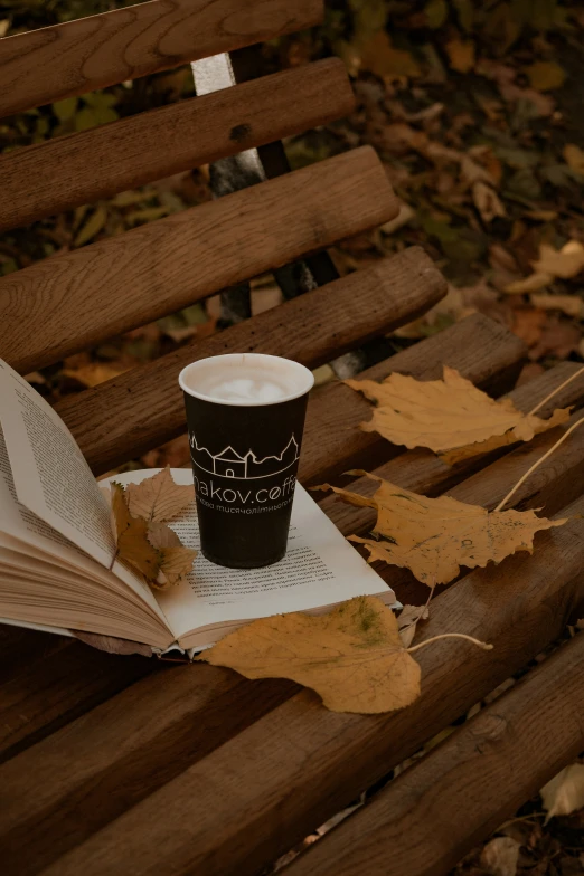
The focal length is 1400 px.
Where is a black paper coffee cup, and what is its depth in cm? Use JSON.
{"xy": [244, 451], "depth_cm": 80.8}
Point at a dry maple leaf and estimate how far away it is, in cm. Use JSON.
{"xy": [440, 532], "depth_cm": 87.8}
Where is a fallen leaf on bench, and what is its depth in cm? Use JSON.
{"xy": [333, 655], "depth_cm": 77.6}
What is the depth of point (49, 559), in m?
0.762
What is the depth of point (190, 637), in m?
0.792
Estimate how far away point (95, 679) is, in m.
0.796
